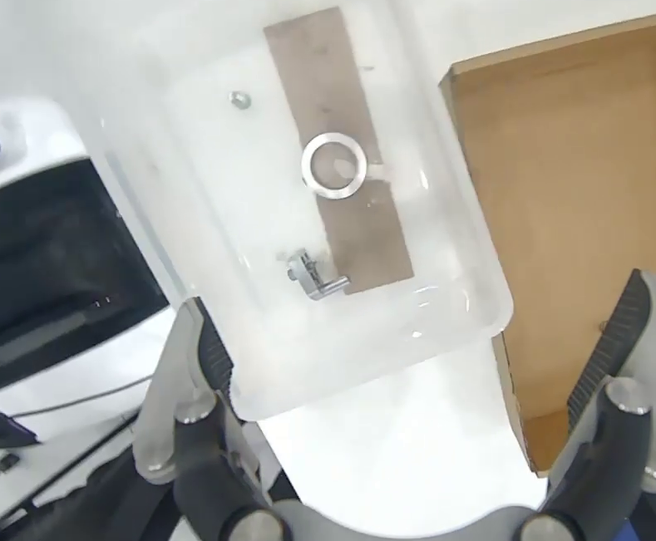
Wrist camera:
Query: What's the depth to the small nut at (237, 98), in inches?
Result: Somewhere near 12.3 inches.
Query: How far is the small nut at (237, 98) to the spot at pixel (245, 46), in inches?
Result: About 1.5 inches apart.
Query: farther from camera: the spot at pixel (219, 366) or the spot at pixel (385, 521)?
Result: It would be the spot at pixel (385, 521).
